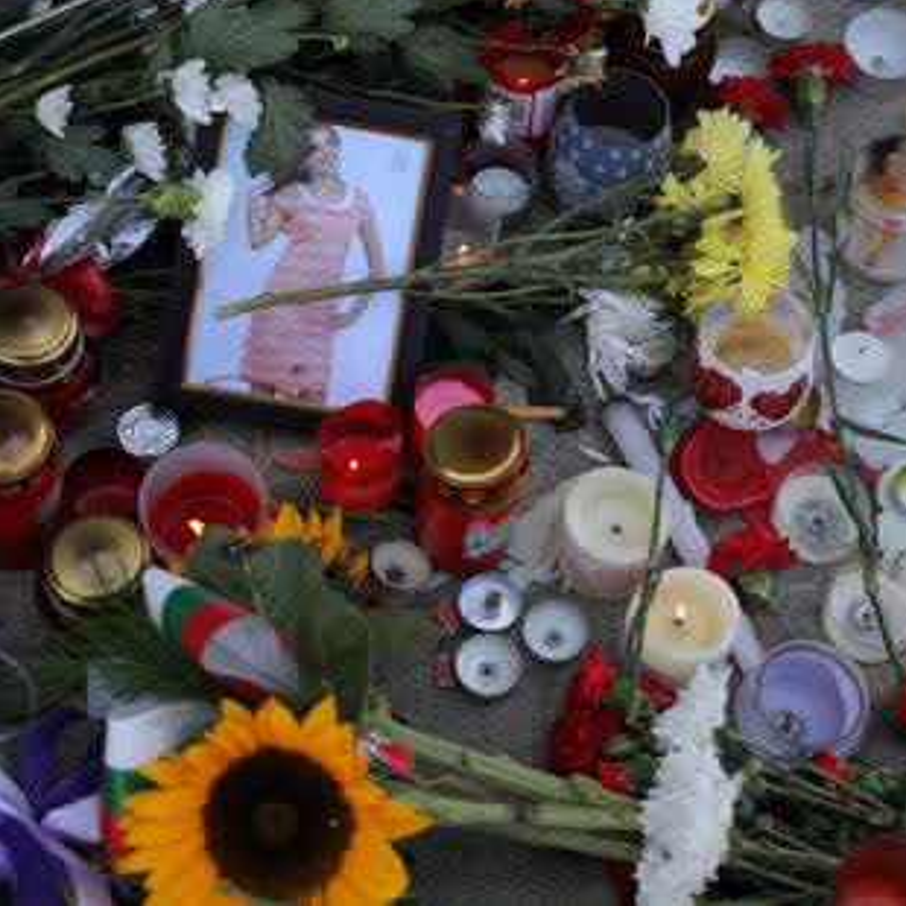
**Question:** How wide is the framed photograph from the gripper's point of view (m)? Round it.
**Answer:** ~0.2 meters

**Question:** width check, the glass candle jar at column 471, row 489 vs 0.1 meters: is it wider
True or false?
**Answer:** false

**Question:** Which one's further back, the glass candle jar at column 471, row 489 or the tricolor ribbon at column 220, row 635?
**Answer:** the glass candle jar

